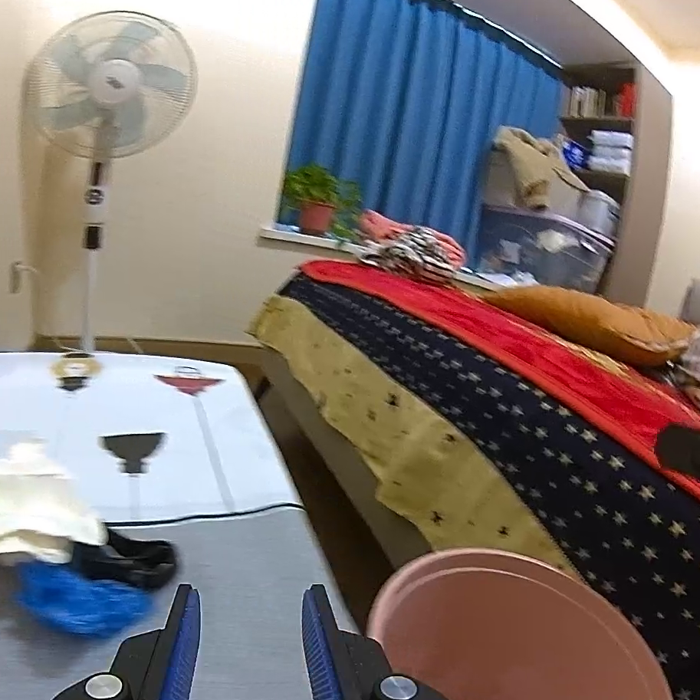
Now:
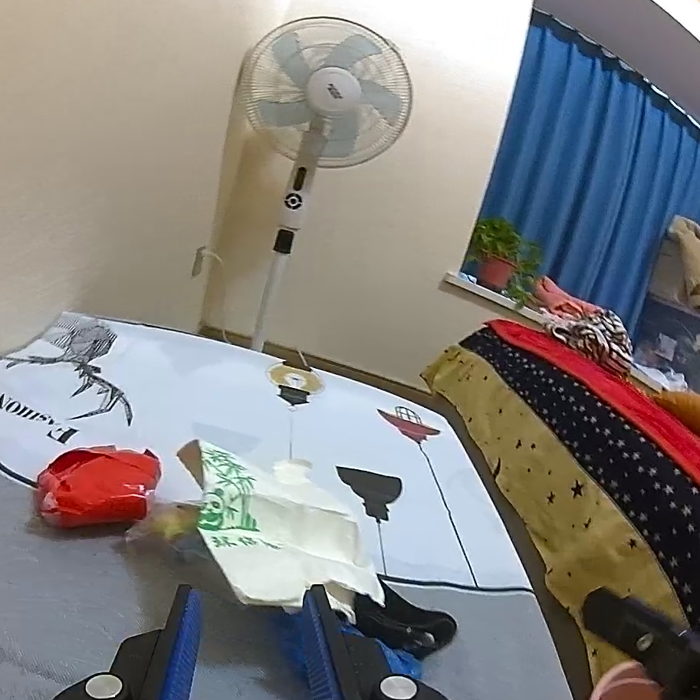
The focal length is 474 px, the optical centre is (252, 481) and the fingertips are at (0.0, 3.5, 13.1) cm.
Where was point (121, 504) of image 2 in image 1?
out of view
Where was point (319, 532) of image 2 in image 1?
[37, 495]
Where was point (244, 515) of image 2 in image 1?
out of view
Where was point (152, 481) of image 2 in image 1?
out of view
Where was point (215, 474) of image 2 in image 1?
out of view
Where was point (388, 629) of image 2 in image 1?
[108, 566]
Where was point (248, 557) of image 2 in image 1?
out of view
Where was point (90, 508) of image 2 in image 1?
out of view
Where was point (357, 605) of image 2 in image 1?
[74, 550]
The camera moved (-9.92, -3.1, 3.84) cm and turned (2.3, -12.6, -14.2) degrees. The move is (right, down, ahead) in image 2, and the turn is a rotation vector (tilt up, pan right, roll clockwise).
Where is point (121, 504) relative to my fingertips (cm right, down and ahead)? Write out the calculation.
Match in image 1: out of view, so can't triangulate
Estimated depth ≈ 24.2 cm
Right of the camera ≈ -6.9 cm
Down from the camera ≈ 1.2 cm
From the fingertips = (right, down, depth) − fingertips = (-6.9, 1.2, 24.2) − (0.0, 3.5, 13.1) = (-6.9, -2.3, 11.1) cm
Between the fingers? no
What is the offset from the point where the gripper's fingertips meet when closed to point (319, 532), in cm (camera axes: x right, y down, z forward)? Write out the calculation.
Match in image 1: (37, 495)
Lens distortion: too large to triangulate
Estimated depth ≈ 23.2 cm
Right of the camera = (x − centre x) × depth ÷ focal length = (319 − 252) × 23.2 ÷ 474 = 3.3 cm
Down from the camera = (y − centre y) × depth ÷ focal length = (532 − 481) × 23.2 ÷ 474 = 2.5 cm
From the fingertips = (right, down, depth) − fingertips = (3.3, 2.5, 23.2) − (0.0, 3.5, 13.1) = (3.3, -1.0, 10.1) cm
Between the fingers? no
